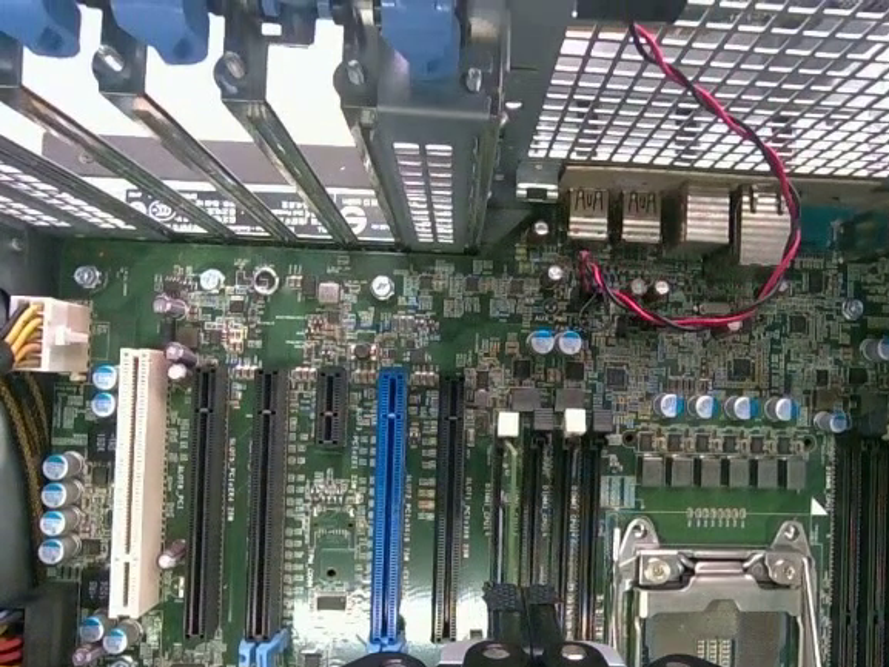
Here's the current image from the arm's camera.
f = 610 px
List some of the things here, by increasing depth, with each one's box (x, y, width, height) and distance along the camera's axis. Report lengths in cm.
white power connector: [9, 296, 82, 77], 19.0 cm
white expansion slot: [108, 348, 60, 270], 19.4 cm
blue expansion slot: [368, 368, 39, 284], 20.1 cm
black expansion slot: [183, 365, 45, 274], 20.2 cm
black expansion slot: [314, 367, 34, 81], 20.4 cm
black expansion slot: [245, 370, 45, 271], 20.6 cm
black memory slot: [433, 374, 32, 268], 21.0 cm
black memory slot: [519, 431, 31, 156], 21.2 cm
black memory slot: [490, 439, 17, 145], 21.3 cm
black memory slot: [548, 433, 33, 199], 21.3 cm
black memory slot: [573, 434, 31, 207], 21.3 cm

